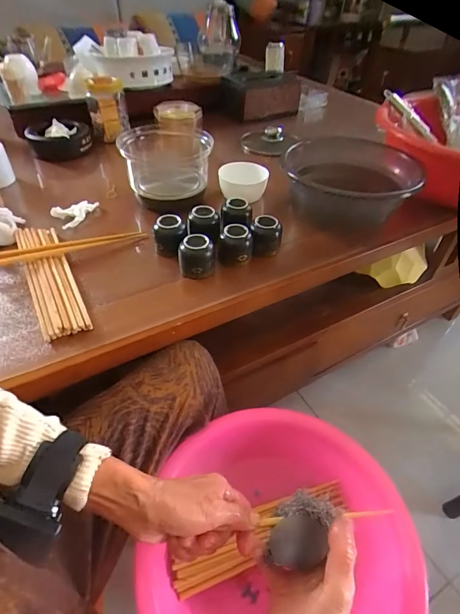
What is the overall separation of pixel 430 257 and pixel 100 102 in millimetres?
853

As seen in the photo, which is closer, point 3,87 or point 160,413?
point 160,413

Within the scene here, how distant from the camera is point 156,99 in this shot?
996mm

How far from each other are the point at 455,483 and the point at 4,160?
1170mm

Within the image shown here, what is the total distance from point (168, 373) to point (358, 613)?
0.349m

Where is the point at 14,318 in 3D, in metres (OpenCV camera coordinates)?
(-0.276, 0.015, 0.451)

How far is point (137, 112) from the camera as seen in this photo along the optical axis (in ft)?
3.228

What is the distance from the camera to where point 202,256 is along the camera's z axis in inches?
19.41

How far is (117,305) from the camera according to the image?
470mm

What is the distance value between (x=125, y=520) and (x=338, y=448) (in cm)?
31.0

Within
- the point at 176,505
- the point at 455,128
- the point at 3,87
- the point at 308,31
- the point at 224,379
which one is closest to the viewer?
the point at 176,505

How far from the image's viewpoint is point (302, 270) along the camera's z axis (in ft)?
1.816

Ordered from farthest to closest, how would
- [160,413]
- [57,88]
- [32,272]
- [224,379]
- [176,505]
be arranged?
[57,88]
[224,379]
[32,272]
[160,413]
[176,505]

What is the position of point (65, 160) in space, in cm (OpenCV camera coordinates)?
(-37.6, -33.6, 80.5)

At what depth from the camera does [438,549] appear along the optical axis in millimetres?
701

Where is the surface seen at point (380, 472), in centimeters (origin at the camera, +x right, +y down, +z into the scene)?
(19.7, 21.7, 46.1)

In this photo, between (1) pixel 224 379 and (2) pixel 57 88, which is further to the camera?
(2) pixel 57 88

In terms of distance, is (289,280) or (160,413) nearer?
(160,413)

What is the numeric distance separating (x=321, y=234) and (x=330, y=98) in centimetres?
80.2

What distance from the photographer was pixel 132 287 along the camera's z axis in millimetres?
497

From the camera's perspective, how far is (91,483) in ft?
0.956

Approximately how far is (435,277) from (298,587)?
759 mm

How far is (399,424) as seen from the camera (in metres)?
0.896
